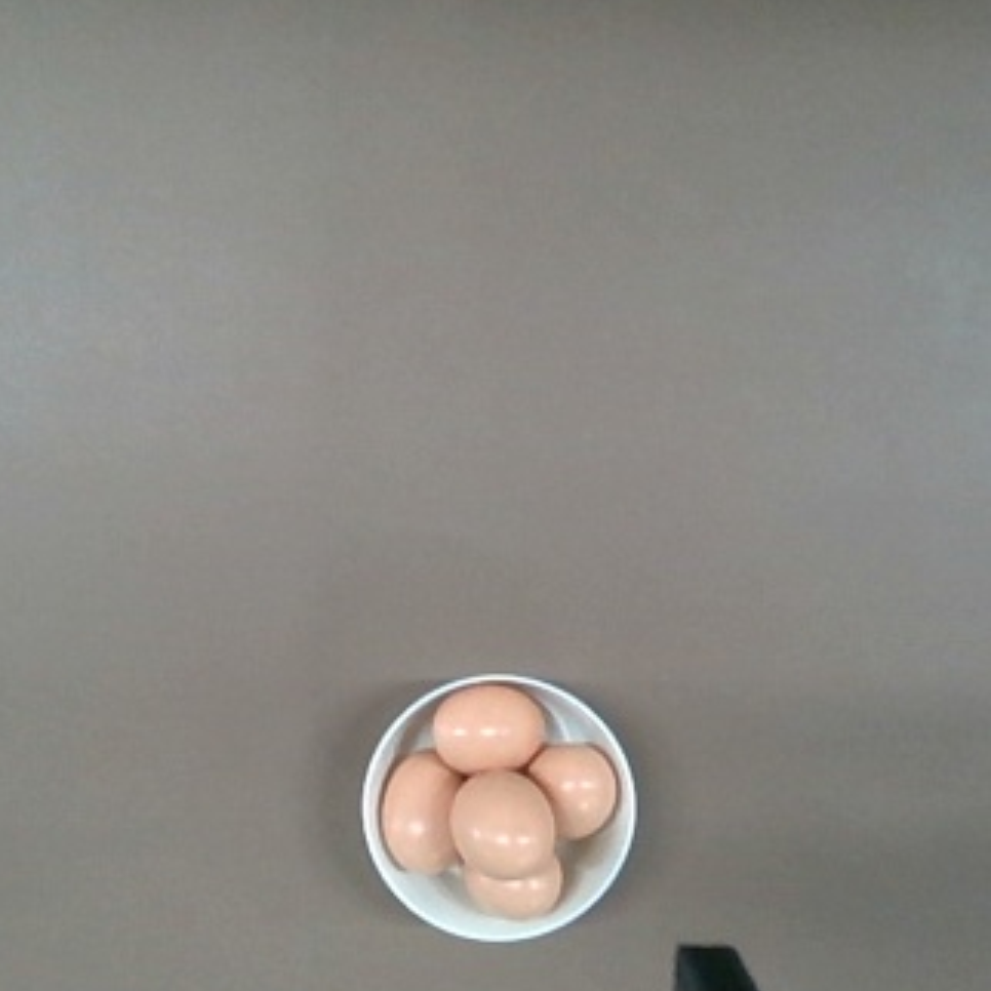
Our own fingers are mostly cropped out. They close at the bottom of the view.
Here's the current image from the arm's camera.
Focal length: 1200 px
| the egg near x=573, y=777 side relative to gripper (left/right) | right |
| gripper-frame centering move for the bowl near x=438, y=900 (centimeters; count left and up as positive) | [-2.5, -14.3] |
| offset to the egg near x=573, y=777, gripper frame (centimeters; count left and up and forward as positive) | [-8.4, -8.6, 34.8] |
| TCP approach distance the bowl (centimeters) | 35.0 |
